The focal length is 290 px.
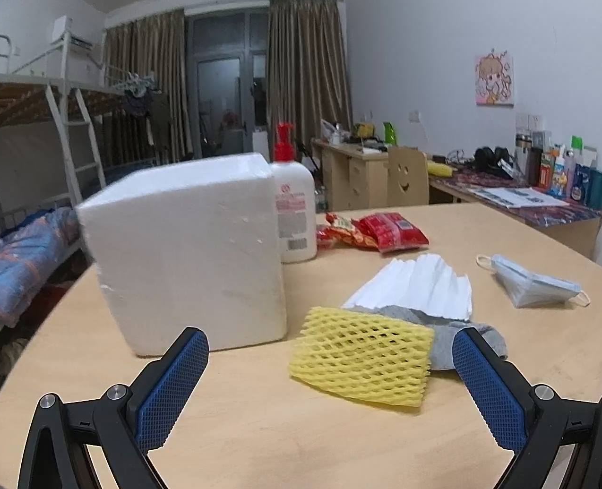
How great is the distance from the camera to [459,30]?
4.011 feet

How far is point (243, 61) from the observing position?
3.247m

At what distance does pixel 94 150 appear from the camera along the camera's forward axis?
61.94 inches

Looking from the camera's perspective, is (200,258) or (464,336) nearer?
(464,336)

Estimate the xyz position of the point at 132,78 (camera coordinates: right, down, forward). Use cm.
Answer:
(-182.9, -172.9, 232.6)

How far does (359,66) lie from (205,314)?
3.507m

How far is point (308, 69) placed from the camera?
3.233 metres

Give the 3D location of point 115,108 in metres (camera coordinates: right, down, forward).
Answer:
(-2.223, -1.566, 2.640)

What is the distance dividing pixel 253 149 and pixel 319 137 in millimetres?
859

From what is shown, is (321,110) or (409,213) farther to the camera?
(321,110)

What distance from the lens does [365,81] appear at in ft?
9.381

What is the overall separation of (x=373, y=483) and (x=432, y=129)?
2.123 meters

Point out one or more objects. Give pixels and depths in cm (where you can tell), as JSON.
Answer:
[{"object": "table", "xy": [280, 445], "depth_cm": 17.0}, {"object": "pale blue face mask", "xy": [531, 287], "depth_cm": 25.6}, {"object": "white pleated foam sheet", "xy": [417, 289], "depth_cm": 28.6}, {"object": "white styrofoam box", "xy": [186, 252], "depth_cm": 22.1}, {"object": "white pump bottle", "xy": [295, 214], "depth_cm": 40.1}, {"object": "yellow foam net", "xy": [363, 360]}]

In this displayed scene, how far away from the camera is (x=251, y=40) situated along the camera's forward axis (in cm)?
313.8

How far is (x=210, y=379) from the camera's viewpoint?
9.12 inches

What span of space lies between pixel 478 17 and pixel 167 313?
1892mm

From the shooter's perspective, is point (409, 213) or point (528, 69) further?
point (528, 69)

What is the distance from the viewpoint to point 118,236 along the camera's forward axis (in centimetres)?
20.3
